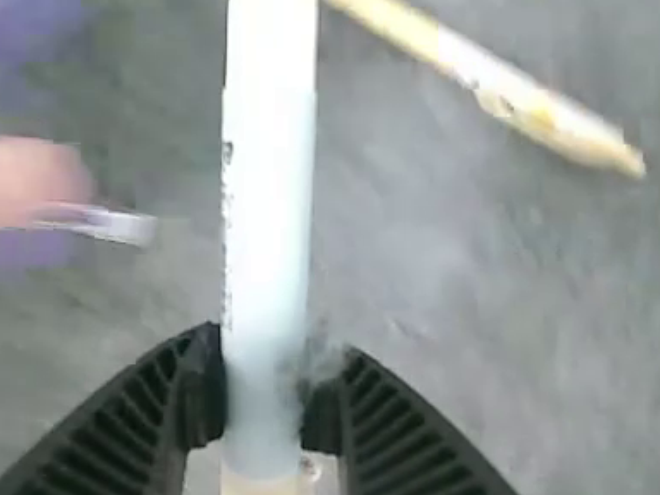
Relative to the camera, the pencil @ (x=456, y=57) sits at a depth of 10.1 in.
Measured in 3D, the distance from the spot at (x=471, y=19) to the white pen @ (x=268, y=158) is 6.5 in.
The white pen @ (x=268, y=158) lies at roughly 4.7 in from the camera.
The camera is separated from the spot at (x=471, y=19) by 10.3 in.
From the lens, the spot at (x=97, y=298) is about 10.4 in away.
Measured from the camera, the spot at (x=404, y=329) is 10.5 in away.
